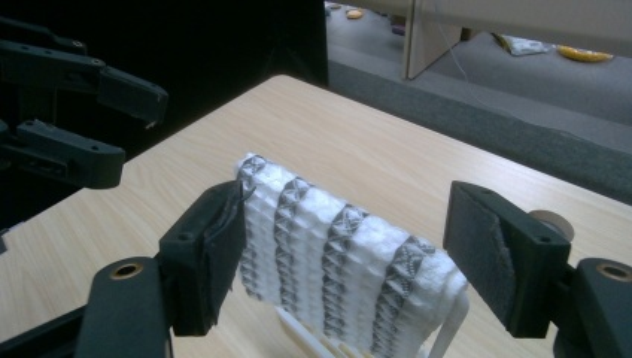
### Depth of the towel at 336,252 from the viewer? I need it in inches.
6.7

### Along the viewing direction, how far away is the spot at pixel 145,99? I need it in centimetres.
21.4

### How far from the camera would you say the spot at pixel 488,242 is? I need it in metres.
0.080

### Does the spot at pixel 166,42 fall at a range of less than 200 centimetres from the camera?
Yes

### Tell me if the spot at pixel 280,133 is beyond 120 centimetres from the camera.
No

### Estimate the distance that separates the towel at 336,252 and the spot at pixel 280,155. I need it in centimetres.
34.9

